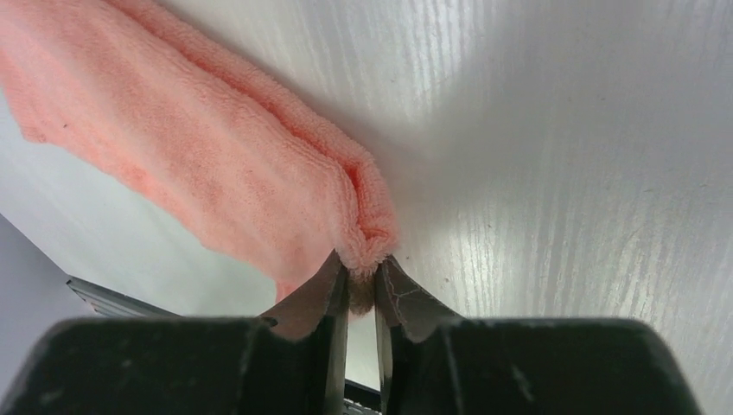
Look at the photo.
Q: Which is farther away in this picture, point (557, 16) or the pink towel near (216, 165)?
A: The pink towel near (216, 165).
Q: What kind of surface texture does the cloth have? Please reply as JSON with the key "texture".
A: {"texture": "soft and fuzzy, like terry cloth"}
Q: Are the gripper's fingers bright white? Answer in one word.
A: No
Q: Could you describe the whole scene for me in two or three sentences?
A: A pink, fuzzy towel lies diagonally across a smooth, pale surface, and its near end is pinched between two dark gripper fingers. The surface has a soft sheen and shading, and a dark edge is visible at the lower left.
